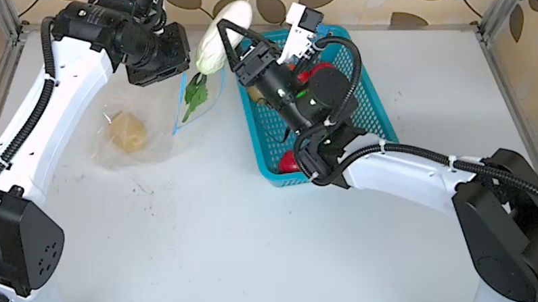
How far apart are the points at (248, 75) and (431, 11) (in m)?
0.734
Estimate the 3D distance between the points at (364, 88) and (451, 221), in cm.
51.2
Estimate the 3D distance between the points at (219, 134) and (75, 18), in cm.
52.7
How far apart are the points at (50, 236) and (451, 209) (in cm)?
39.8
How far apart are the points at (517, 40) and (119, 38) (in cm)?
101.1
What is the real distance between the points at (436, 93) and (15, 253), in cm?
93.7
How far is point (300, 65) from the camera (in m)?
0.723
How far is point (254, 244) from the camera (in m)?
0.887
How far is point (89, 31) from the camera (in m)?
0.555
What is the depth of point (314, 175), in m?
0.675
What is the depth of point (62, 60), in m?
0.533
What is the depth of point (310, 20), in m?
0.702
